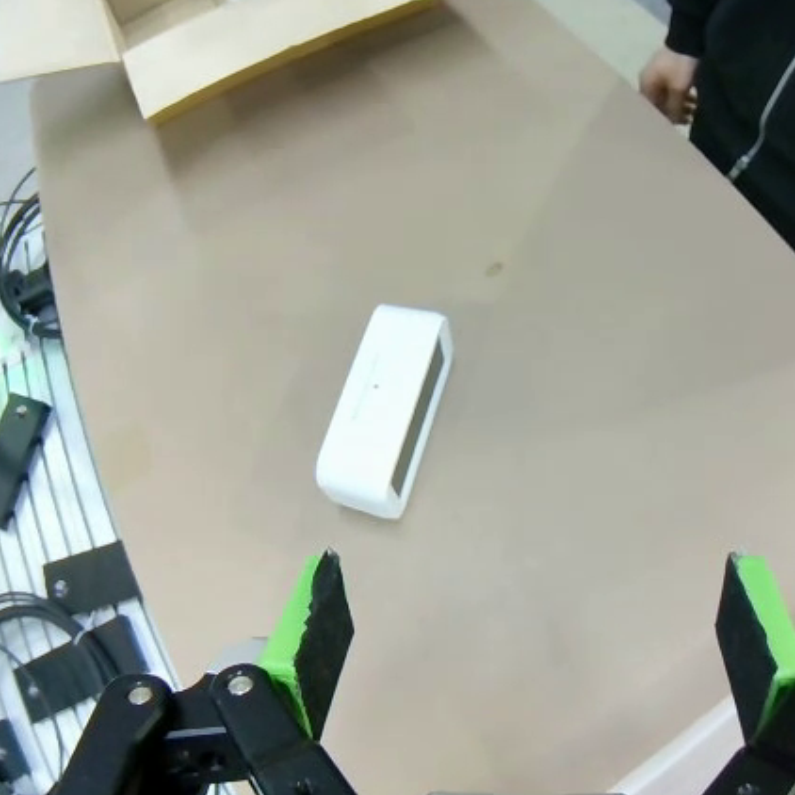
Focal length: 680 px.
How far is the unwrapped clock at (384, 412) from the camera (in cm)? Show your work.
Physical span ≈ 13.8 cm
Opposite edges: (352, 510), (419, 309)
Apparent span = √((419 - 352)² + (510 - 309)²) = 212 px
Distance = focal length · physical span / apparent span = 680 · 13.8 / 212 = 44.3 cm
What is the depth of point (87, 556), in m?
0.572
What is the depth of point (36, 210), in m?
0.732
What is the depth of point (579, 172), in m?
0.599
